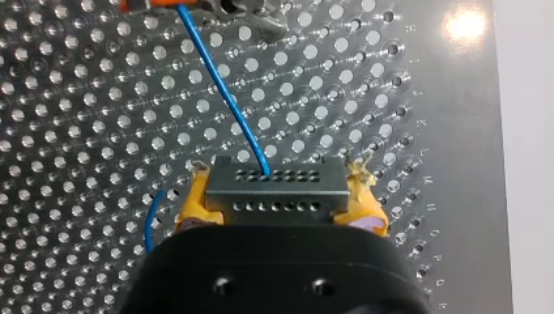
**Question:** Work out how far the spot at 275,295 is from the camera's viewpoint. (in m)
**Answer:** 0.079 metres

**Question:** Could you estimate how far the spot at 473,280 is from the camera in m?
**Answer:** 0.289 metres

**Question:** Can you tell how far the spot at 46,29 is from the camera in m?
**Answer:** 0.274 metres

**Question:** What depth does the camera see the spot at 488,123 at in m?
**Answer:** 0.258 metres

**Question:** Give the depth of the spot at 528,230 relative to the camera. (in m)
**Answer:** 0.281 metres

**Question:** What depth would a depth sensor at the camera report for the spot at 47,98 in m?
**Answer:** 0.288 metres

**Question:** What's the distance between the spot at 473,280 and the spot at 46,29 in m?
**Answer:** 0.355 metres

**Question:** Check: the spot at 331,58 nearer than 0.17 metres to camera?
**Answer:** No

